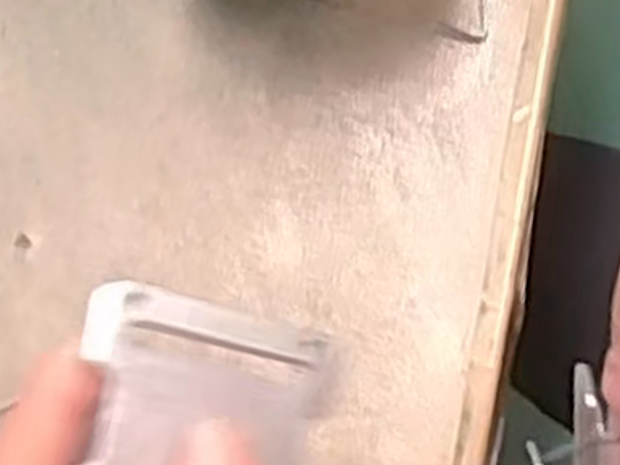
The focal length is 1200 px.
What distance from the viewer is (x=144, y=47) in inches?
15.38

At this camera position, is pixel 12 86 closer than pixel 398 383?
No

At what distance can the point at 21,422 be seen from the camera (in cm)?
20.7

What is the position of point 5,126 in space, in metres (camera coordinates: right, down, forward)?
(-0.097, -0.034, 0.386)

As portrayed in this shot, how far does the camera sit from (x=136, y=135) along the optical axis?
1.249ft

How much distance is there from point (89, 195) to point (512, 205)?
131 millimetres

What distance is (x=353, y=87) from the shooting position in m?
0.379

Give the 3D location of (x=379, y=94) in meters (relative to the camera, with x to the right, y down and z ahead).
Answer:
(0.022, -0.044, 0.378)

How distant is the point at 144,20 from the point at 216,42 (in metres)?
0.026

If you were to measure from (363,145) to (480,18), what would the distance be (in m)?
0.057

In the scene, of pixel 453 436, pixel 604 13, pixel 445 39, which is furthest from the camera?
pixel 604 13

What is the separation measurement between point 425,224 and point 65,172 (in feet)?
0.374

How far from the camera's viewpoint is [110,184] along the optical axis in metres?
0.377

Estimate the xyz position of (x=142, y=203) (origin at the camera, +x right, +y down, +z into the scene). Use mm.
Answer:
(-52, -9, 373)

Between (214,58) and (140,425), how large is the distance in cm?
19.2

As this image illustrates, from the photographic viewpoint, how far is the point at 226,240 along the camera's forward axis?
36.6 centimetres

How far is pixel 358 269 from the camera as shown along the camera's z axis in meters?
0.361

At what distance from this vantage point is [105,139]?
38.2 centimetres

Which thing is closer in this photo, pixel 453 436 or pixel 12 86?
pixel 453 436

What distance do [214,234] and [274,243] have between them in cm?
1.9

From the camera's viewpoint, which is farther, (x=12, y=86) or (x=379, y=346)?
(x=12, y=86)

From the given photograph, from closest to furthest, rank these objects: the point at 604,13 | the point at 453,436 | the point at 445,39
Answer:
the point at 453,436 < the point at 445,39 < the point at 604,13

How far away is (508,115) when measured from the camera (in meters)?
0.373
